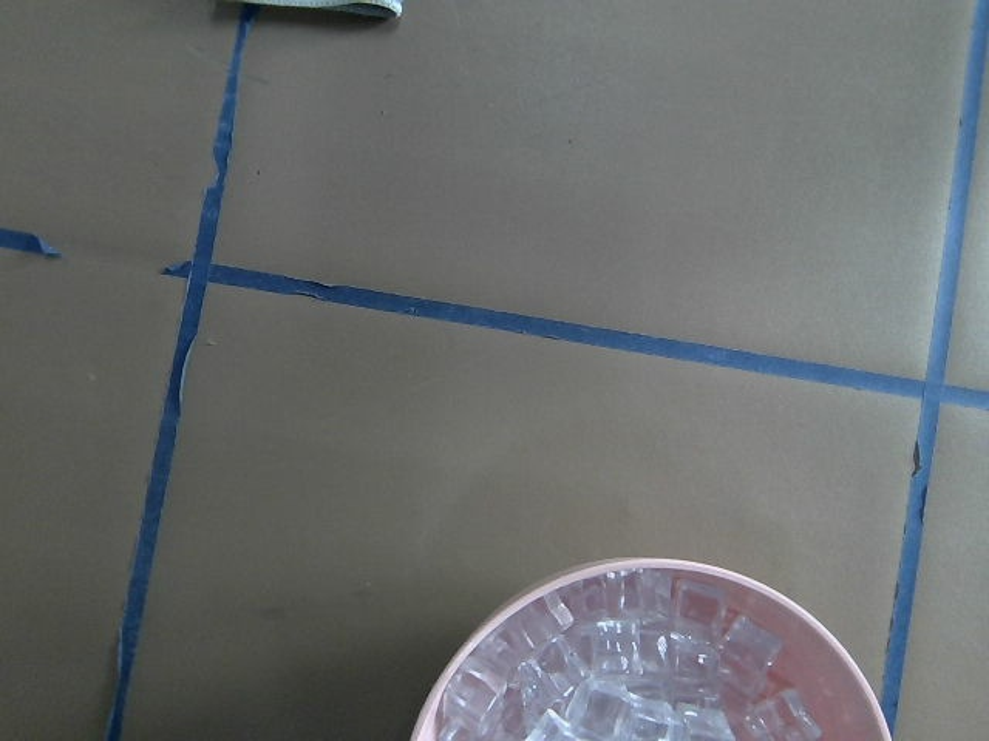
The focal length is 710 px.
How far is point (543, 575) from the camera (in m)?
0.384
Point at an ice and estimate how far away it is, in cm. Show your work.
Pixel: (750, 649)
Opposite edges: (730, 684), (764, 629)
Size in pixels = sqrt((764 - 730)^2 + (684 - 629)^2) = 65 px
Physical size ≈ 3.0 cm
Depth = focal length * physical size / size in pixels = 710 * 3.0 / 65 = 32.8 cm
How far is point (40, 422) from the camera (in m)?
0.379
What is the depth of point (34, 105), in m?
0.385
